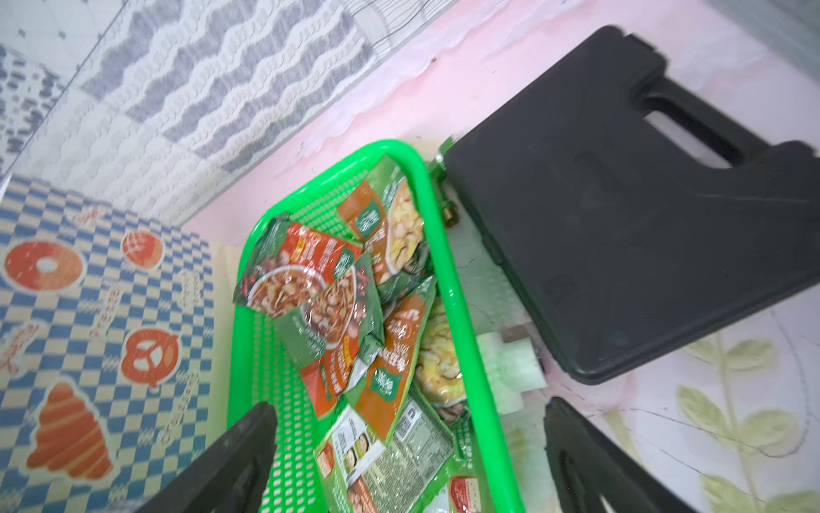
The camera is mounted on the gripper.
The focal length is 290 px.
Centering the tool tip on the small green packet seen at x=377, y=396 calls for a sideways translation of 3.0 cm to the left.
Centering the tool tip on the black case seen at x=642, y=246 calls for a sideways translation of 16.0 cm to the right.
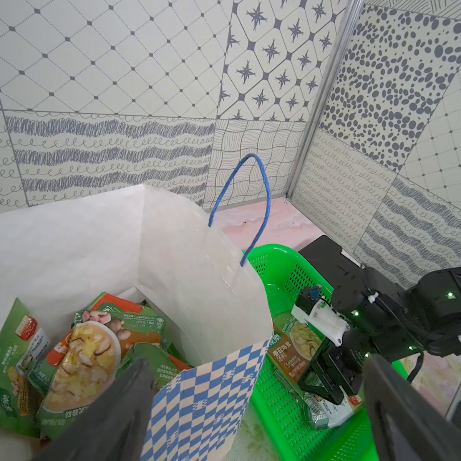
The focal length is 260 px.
Centering the tool tip on the bag seen at x=131, y=242 calls for a sideways translation of 19.2 cm to the left.
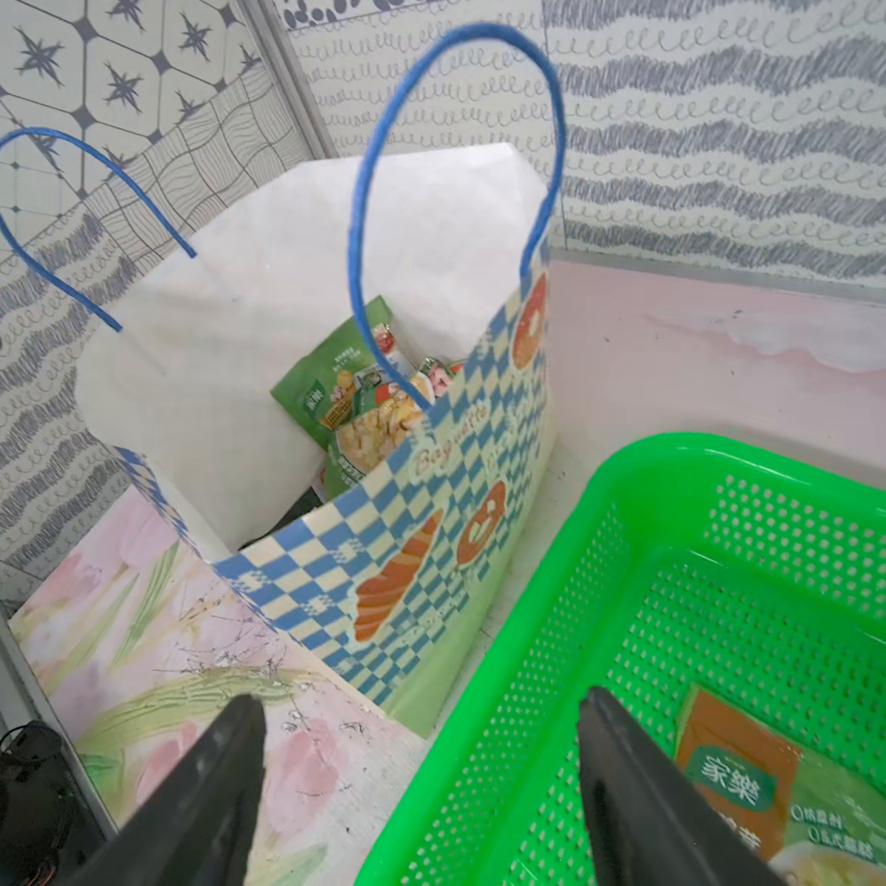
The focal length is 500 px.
Centering the tool tip on the bag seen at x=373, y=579 calls for a sideways translation of 1.9 cm to the left.
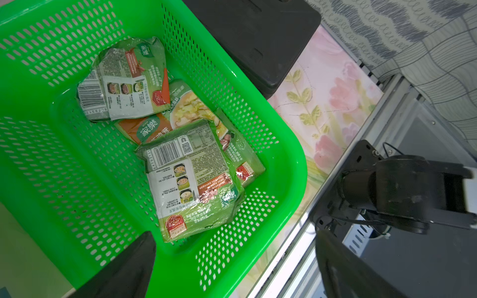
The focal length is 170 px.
Centering the tool tip on the basket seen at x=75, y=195 calls for a sideways translation of 19.0 cm to the left.
